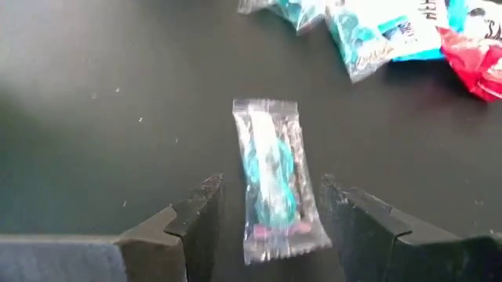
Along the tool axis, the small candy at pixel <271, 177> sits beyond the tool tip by 15 millimetres.
